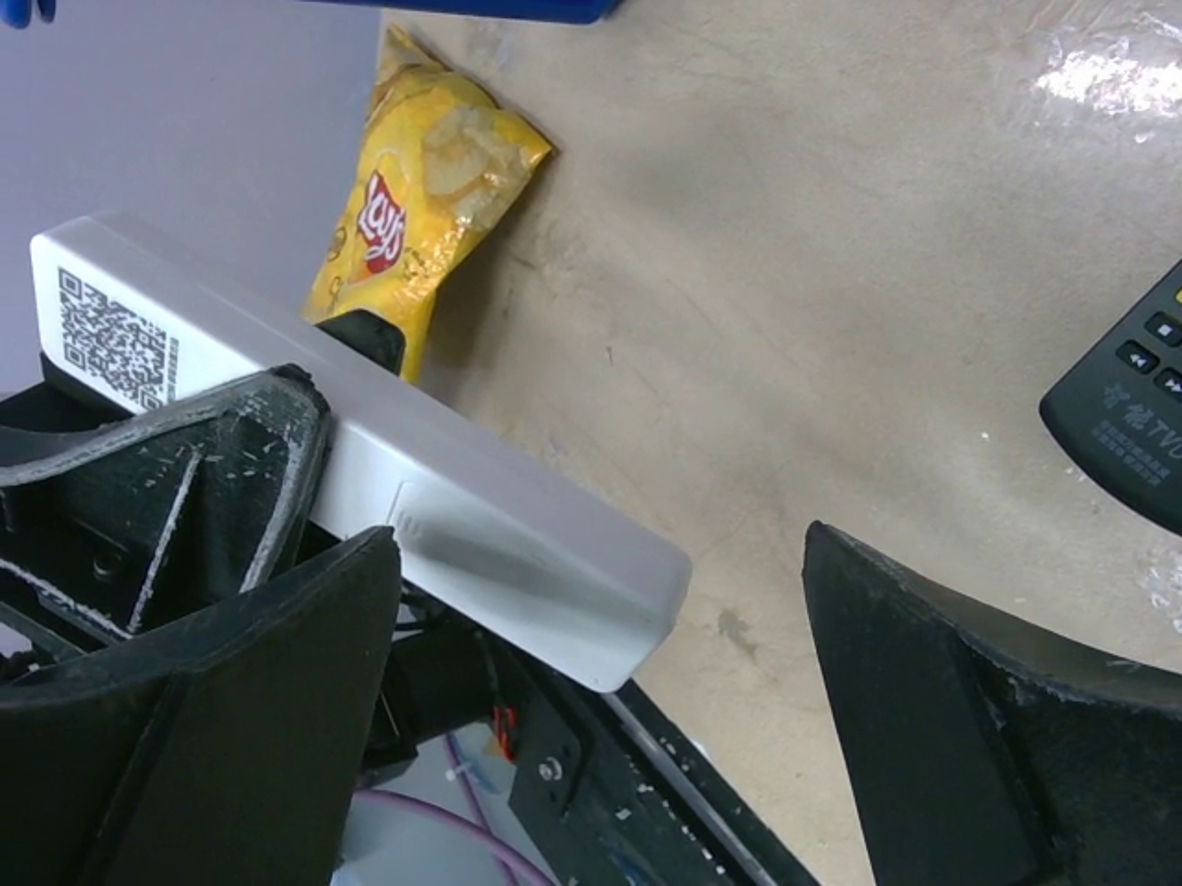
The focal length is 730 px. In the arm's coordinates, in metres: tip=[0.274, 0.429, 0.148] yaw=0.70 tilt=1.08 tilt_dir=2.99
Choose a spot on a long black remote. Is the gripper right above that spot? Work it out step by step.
Long black remote: at (1114, 410)
Going straight down, the gripper lands at: (598, 541)
Offset right in the picture: about 0.058 m
Offset up in the picture: about 0.026 m
Picture right, in the arm's axes = (cos(yaw), sin(yaw)) = (cos(0.70), sin(0.70)) = (0.765, 0.644)
Picture up, in the arm's axes = (-sin(yaw), cos(yaw)) = (-0.644, 0.765)
Move = offset right * picture right + offset up * picture up = 0.058 * (0.765, 0.644) + 0.026 * (-0.644, 0.765) = (0.028, 0.057) m
Target = tip + move = (0.274, 0.429) + (0.028, 0.057) = (0.302, 0.486) m
Length of the move = sqrt(0.028^2 + 0.057^2) = 0.064 m
Lined up (within 0.02 m)? 0.064 >= 0.02, so no
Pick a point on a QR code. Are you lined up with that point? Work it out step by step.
QR code: at (117, 346)
Going straight down, the gripper lands at: (598, 541)
Offset right in the picture: about -0.065 m
Offset up in the picture: about 0.041 m
Picture right, in the arm's axes = (cos(yaw), sin(yaw)) = (cos(0.70), sin(0.70)) = (0.765, 0.644)
Picture up, in the arm's axes = (-sin(yaw), cos(yaw)) = (-0.644, 0.765)
Move = offset right * picture right + offset up * picture up = -0.065 * (0.765, 0.644) + 0.041 * (-0.644, 0.765) = (-0.076, -0.010) m
Target = tip + move = (0.274, 0.429) + (-0.076, -0.010) = (0.198, 0.419) m
Length of the move = sqrt((-0.076)^2 + (-0.010)^2) = 0.077 m
Lined up (within 0.02 m)? 0.077 >= 0.02, so no
